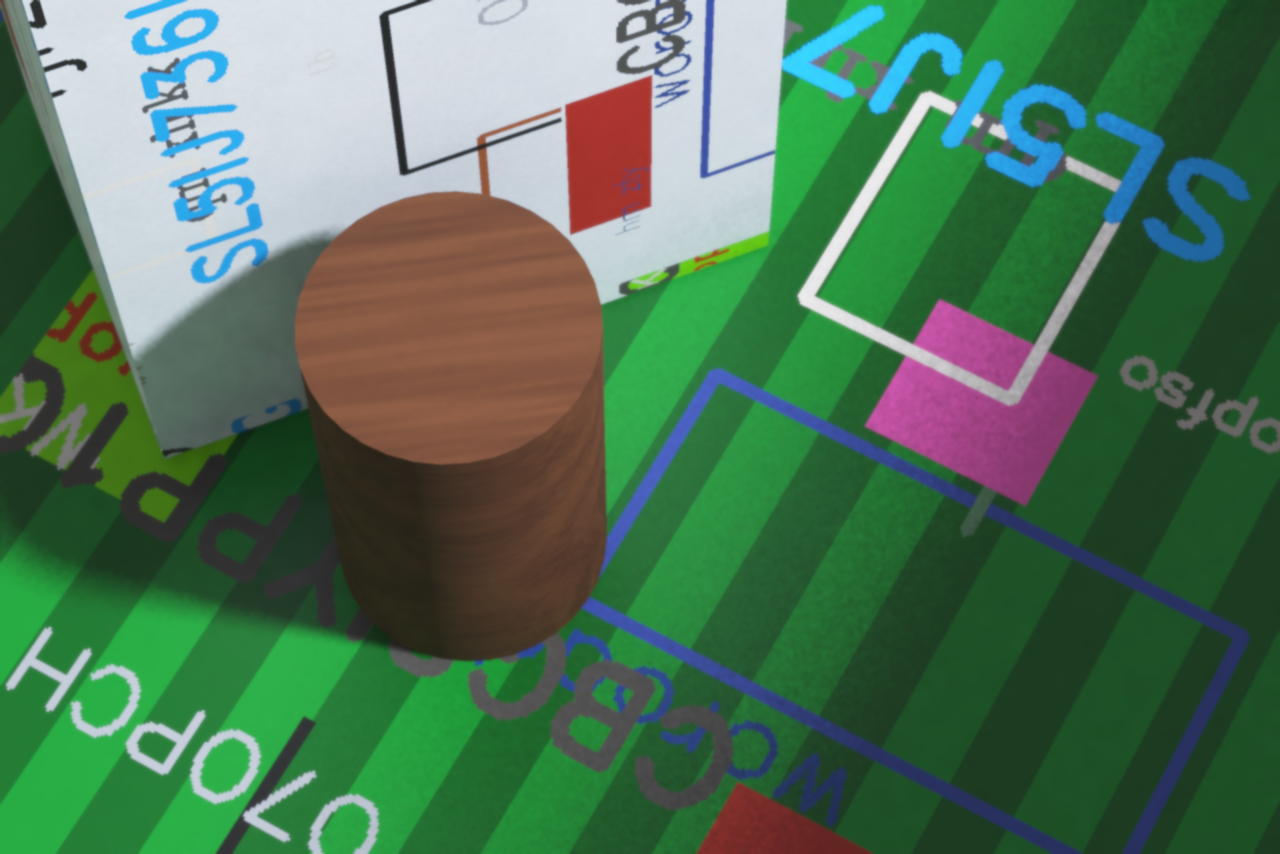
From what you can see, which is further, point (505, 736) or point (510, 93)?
point (505, 736)

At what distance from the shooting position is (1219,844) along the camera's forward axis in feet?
1.482

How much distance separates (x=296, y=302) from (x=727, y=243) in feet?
0.234

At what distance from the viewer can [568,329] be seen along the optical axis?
1.351ft

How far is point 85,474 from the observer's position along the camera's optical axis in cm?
47.6

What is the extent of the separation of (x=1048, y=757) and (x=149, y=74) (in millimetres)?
162

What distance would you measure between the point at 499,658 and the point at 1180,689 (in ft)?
0.319

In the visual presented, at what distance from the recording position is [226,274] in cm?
43.7

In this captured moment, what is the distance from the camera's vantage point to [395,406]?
407 mm

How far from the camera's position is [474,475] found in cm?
40.7

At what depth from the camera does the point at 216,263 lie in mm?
433

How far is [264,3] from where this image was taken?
1.264 feet

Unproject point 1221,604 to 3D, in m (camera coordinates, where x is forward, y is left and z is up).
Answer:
(0.467, -0.084, -0.026)

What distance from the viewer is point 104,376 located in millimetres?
483

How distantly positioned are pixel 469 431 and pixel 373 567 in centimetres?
4.5

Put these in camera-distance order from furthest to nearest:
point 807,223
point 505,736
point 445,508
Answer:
point 807,223 → point 505,736 → point 445,508

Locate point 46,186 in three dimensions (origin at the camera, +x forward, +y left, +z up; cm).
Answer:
(49.7, 9.1, 3.7)

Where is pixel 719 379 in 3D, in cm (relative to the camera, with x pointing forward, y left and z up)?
(48.3, -1.2, 0.7)

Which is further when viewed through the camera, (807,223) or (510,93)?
(807,223)

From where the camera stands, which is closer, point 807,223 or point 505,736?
point 505,736

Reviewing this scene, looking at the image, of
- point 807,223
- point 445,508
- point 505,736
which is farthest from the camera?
point 807,223

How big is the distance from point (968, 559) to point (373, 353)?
10.5cm
